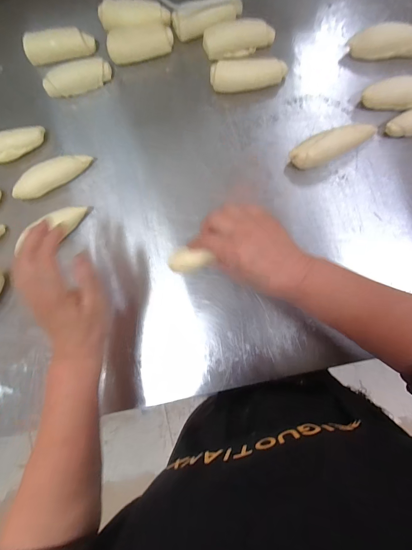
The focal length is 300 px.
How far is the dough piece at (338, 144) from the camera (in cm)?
40.0
